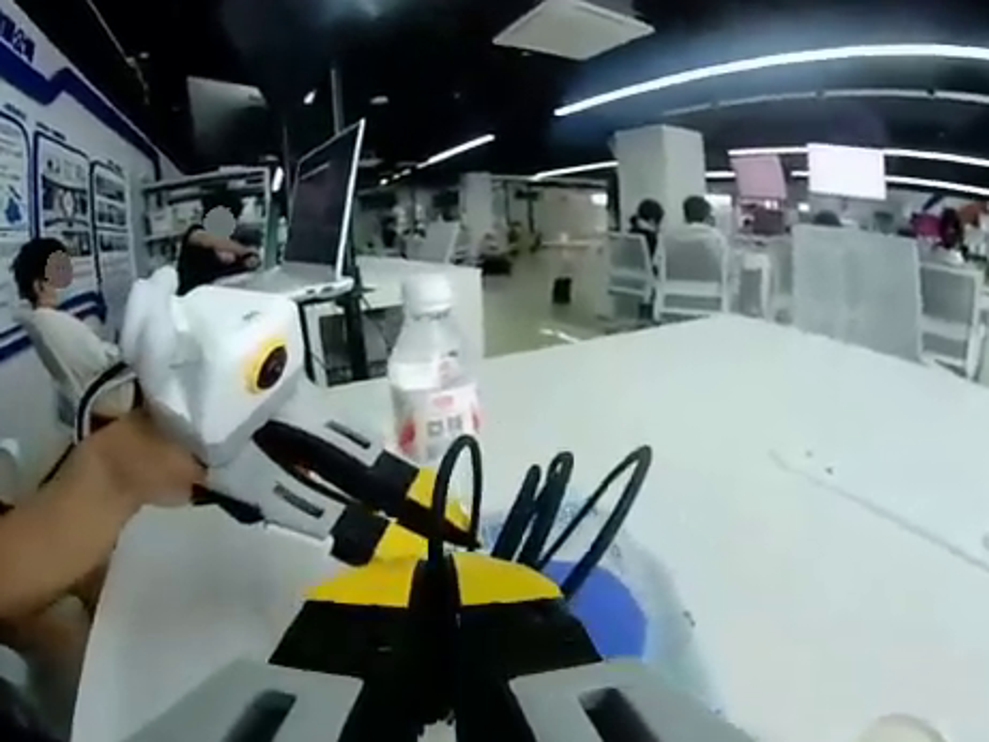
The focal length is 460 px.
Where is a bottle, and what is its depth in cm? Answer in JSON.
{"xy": [435, 392], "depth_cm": 28.2}
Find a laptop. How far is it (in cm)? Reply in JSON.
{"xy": [324, 197], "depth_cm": 70.0}
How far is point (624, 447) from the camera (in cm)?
40.8
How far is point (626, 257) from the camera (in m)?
3.35
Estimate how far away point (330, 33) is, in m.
0.52
